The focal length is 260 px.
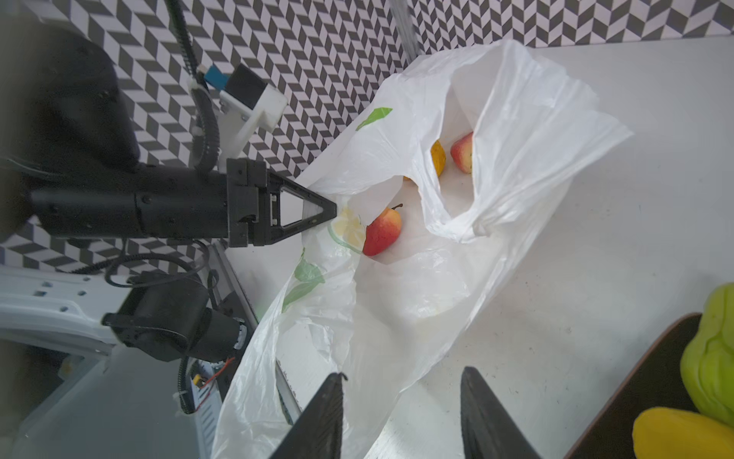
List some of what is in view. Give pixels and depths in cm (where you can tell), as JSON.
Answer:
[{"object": "orange fruit", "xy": [438, 157]}, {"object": "dark plate", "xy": [635, 381], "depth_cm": 19.4}, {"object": "red apple", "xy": [463, 153]}, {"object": "green fruit", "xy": [711, 349]}, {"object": "red-yellow pear", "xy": [383, 232], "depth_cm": 36.7}, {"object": "yellow fruit", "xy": [683, 435]}]

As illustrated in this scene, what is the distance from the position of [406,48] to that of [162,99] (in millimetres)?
631

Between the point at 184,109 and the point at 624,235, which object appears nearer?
the point at 624,235

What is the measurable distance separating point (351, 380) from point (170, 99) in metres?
0.605

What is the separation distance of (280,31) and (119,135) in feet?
1.718

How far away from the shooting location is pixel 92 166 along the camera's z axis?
0.190 m

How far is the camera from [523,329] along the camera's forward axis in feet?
0.799

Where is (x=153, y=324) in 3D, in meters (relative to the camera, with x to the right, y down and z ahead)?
(-0.242, 0.093, 0.283)

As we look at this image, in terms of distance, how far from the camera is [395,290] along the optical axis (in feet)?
1.042

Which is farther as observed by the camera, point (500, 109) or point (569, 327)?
point (569, 327)

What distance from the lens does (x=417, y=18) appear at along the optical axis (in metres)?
0.673

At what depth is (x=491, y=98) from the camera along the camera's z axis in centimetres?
16.0

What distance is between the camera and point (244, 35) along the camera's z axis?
53.6 cm

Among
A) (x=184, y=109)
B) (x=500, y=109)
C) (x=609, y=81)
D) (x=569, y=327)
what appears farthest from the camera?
(x=184, y=109)

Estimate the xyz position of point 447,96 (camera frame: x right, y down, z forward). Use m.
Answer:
(0.061, -0.104, 0.210)

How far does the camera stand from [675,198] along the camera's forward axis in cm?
25.4

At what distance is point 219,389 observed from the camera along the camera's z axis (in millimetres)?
343

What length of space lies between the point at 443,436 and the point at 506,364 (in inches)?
3.20
